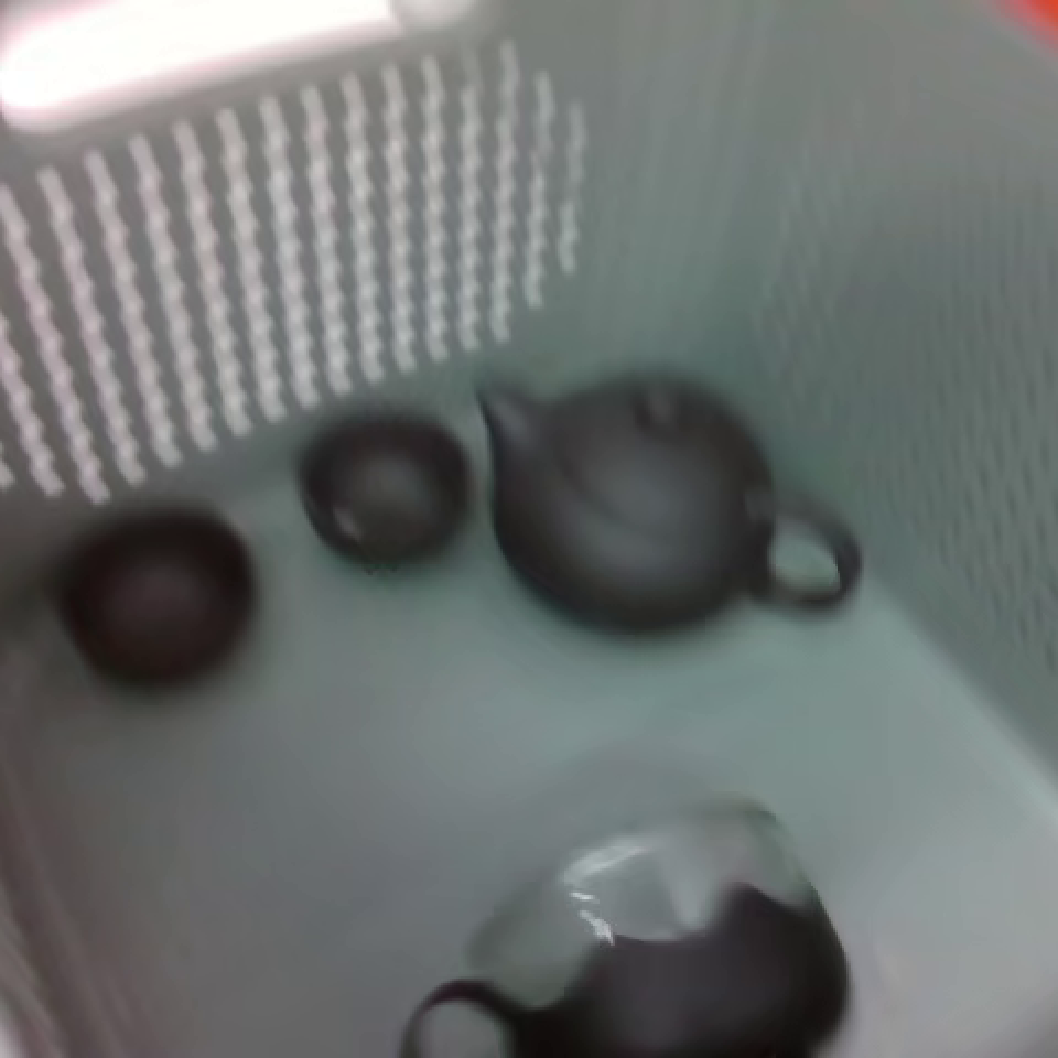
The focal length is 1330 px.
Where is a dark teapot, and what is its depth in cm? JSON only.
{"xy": [631, 503], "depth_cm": 34.7}
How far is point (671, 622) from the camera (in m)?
0.361
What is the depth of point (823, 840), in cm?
35.1
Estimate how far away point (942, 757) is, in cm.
37.1
